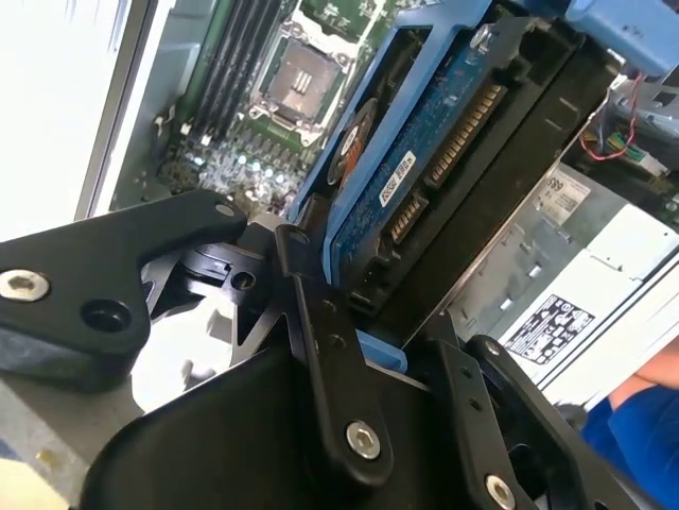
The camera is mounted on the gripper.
In this image, the depth of point x=479, y=324 is roughly 39.7 cm.
From the viewpoint of this photo, point x=647, y=432 is 72.7 cm away.
Point x=608, y=136 lies at a distance from point x=109, y=369 of about 40.8 cm.
